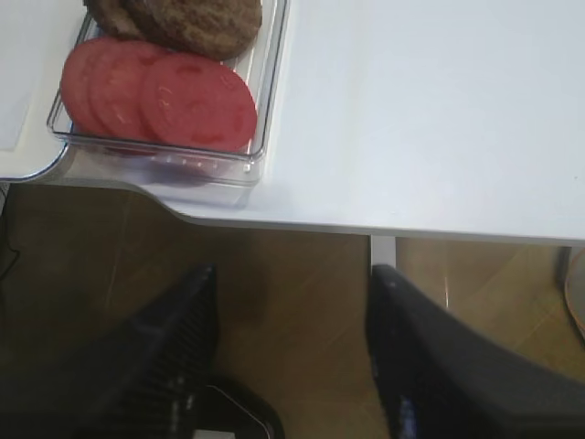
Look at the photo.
> To aim the TCP right at the brown patty seen at x=216, y=29, is that up or down in the image? Answer in a sentence.
I'd say up.
> Robot self-check: advance 0.2 metres in gripper direction; still short of the brown patty seen at x=216, y=29?
Yes.
> To get my fingers lined up with the brown patty seen at x=216, y=29, which way and how far do I move sideways? Roughly is fine. Tell me briefly.
Around 0.05 metres to the left.
